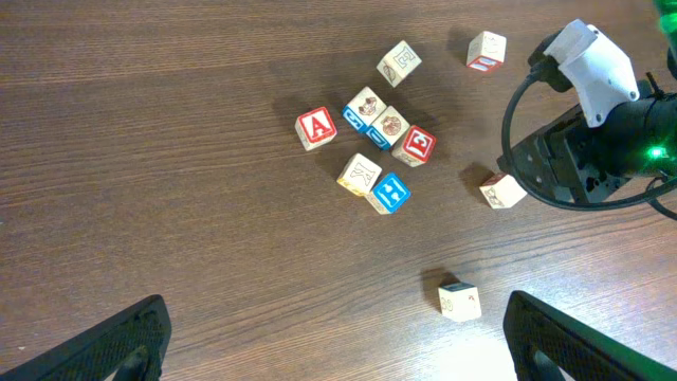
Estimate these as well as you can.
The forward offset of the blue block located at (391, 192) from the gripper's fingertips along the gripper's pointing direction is 9.4 in.
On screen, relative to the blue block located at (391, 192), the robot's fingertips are lower.
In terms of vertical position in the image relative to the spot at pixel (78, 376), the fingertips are further up.
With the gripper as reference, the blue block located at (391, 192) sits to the right.
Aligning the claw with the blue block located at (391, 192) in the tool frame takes 2.1 in to the right and 3.2 in down.
